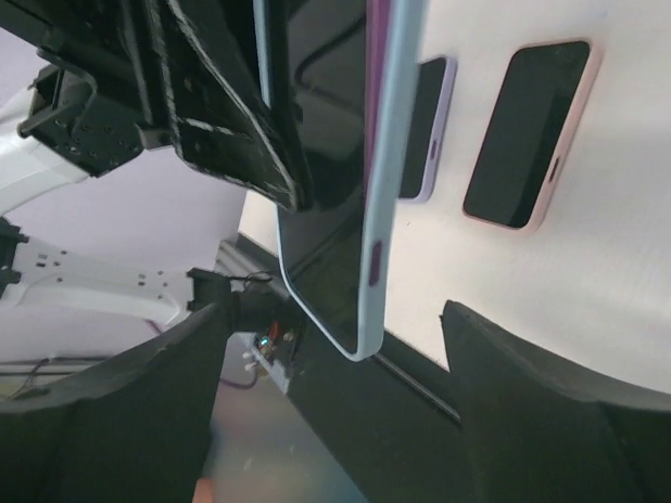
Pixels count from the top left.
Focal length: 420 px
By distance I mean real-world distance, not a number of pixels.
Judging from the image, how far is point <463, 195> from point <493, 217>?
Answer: 5.1cm.
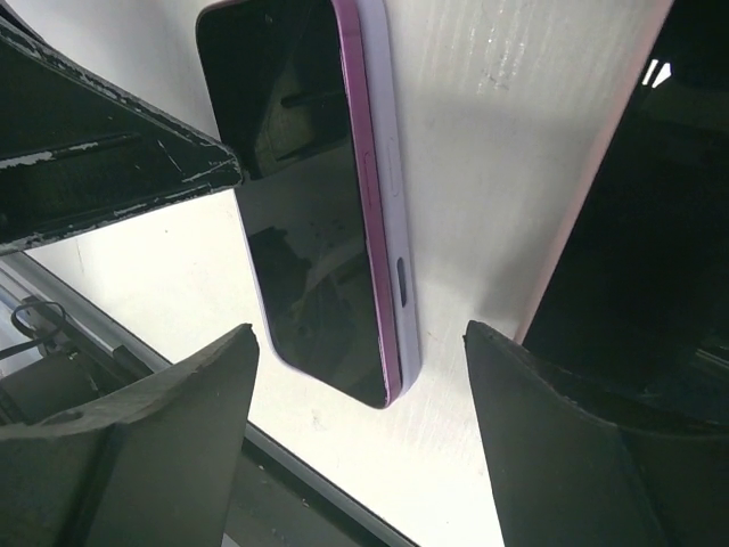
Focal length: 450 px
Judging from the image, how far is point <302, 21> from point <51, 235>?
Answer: 10.0cm.
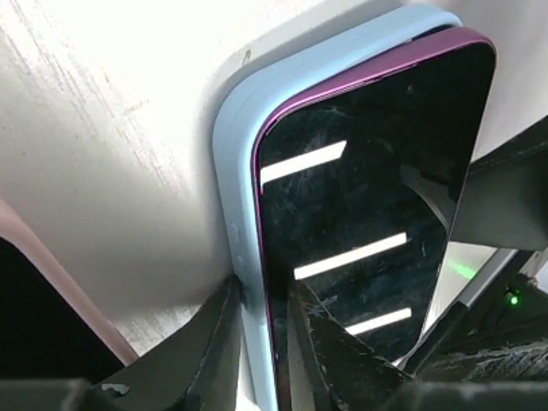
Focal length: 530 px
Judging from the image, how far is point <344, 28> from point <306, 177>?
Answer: 3.8cm.
